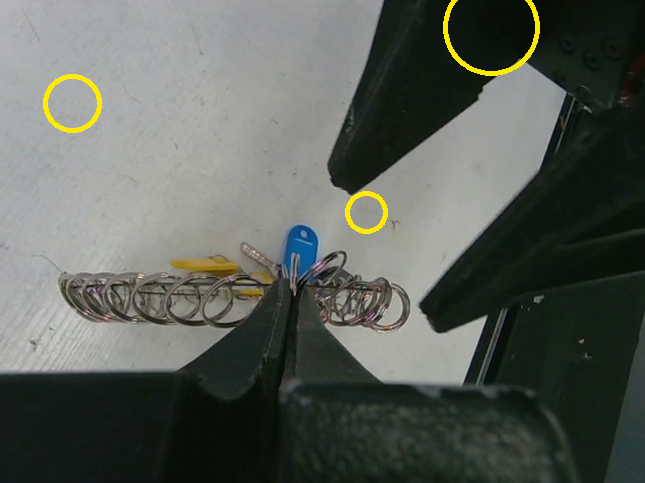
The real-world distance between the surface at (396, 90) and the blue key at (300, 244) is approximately 19 centimeters.
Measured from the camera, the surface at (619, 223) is 9 centimeters away.
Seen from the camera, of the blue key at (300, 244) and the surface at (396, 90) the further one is the blue key at (300, 244).
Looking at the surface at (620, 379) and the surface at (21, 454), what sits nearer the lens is the surface at (21, 454).
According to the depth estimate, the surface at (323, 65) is 34 centimeters from the camera.
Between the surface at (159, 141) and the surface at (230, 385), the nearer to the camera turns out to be the surface at (230, 385).
